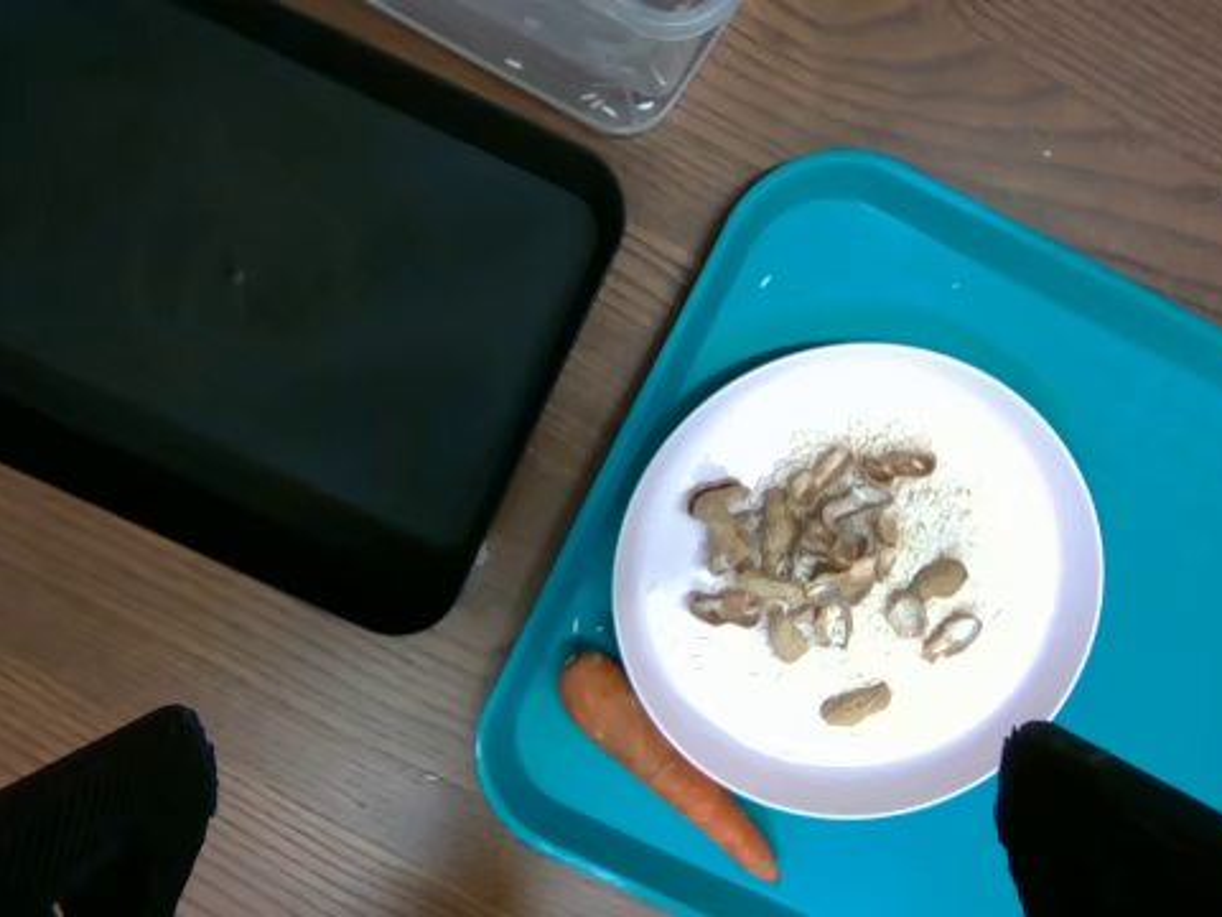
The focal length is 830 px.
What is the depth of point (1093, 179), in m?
0.315
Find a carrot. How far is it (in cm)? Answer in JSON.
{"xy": [596, 696], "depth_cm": 31.2}
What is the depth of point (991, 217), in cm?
30.1
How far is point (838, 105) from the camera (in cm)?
31.3
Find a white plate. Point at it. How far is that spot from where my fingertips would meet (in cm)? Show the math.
Where the fingertips would meet: pixel (600, 754), depth ~ 9.5 cm
White plate: pixel (879, 767), depth ~ 33.5 cm
Ahead = object depth - fingertip depth = 33.5 - 9.5 = 24.0 cm
Right of the fingertips ~ 11.1 cm
Down from the fingertips ~ 9.1 cm
Distance = sqrt(ahead**2 + right**2 + down**2) = sqrt(24.0**2 + 11.1**2 + 9.1**2) = 28.0 cm
